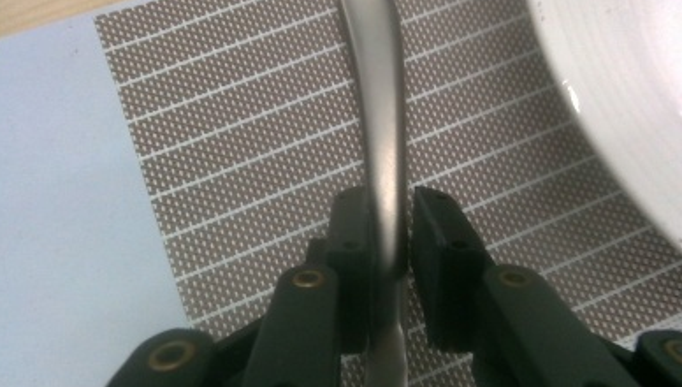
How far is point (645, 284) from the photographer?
0.349 ft

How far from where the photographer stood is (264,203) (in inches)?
4.46

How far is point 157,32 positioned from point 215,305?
3.41 inches

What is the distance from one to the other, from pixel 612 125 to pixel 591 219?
0.131 ft

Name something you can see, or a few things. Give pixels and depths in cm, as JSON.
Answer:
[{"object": "slim metal utensil", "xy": [377, 97], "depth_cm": 10.3}]

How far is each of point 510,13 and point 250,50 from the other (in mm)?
84

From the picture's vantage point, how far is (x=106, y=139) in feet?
0.385

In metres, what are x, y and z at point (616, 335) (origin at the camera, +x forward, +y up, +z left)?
(0.104, -0.040, -0.078)

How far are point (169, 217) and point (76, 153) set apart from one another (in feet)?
0.116

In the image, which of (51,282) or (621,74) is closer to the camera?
(621,74)

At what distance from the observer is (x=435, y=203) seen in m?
0.087

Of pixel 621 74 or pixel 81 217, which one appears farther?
pixel 81 217

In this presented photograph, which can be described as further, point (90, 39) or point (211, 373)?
point (90, 39)

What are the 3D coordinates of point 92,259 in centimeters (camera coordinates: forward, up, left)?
(11.2, -1.9, 7.2)

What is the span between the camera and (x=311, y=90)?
119 mm

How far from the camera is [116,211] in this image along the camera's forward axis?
114 millimetres

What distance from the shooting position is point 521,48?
0.391 feet

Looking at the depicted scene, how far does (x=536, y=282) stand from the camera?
0.223ft
